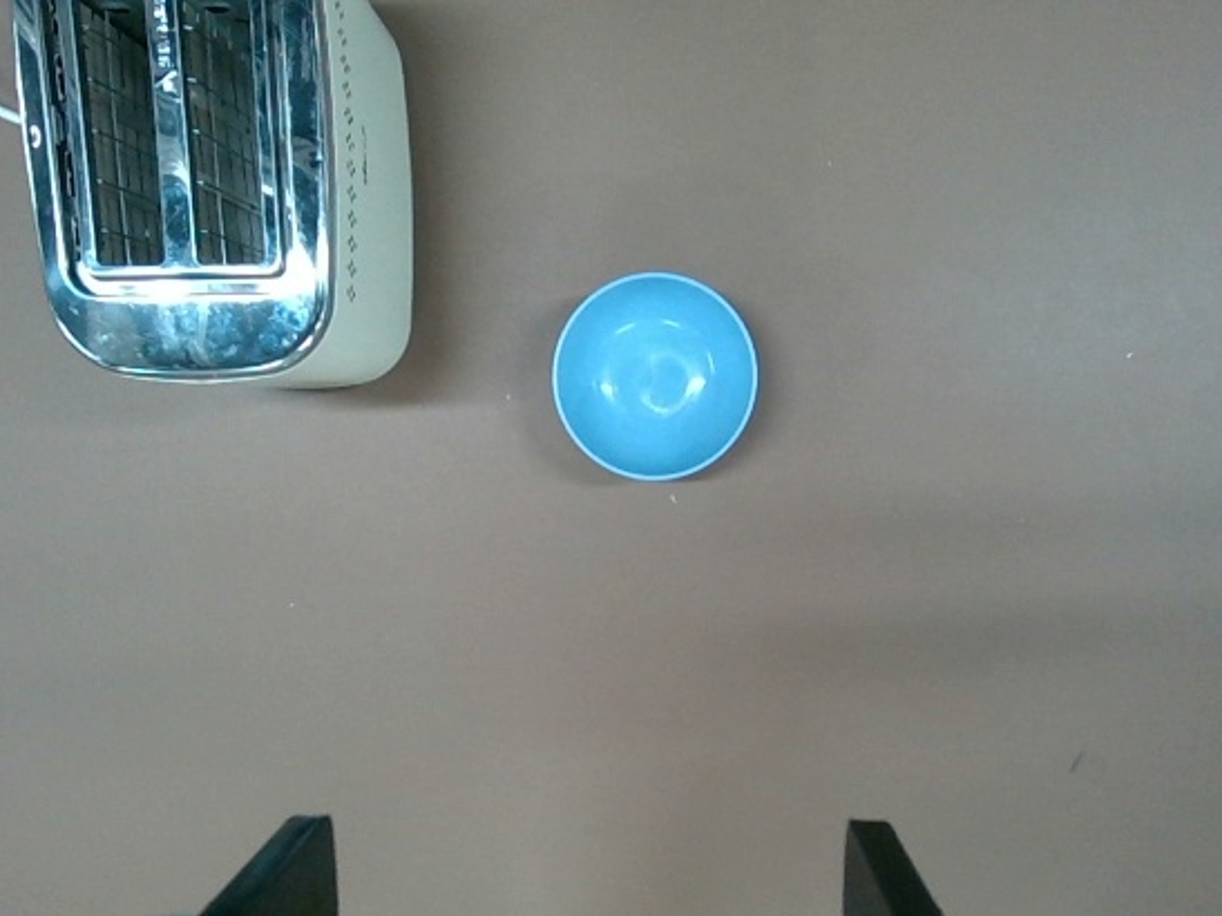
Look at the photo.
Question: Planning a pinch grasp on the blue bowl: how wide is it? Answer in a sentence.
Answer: The blue bowl is roughly 13.7 centimeters across.

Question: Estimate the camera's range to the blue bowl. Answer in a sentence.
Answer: The blue bowl is at a depth of 60.0 centimeters.

